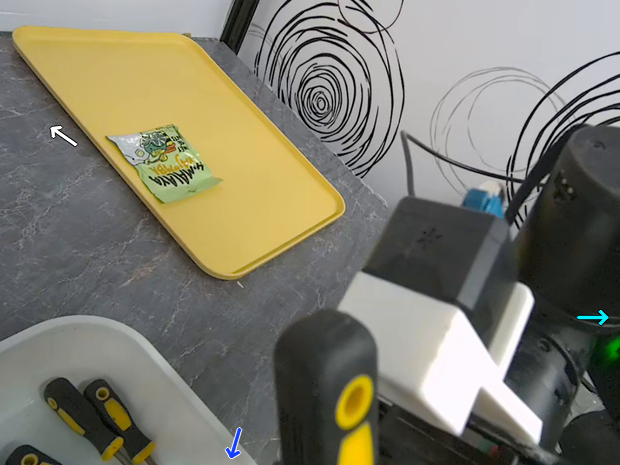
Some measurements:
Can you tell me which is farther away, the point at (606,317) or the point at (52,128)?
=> point at (52,128)
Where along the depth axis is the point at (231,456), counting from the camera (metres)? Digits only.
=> 0.272
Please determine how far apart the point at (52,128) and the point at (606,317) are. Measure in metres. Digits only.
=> 0.498
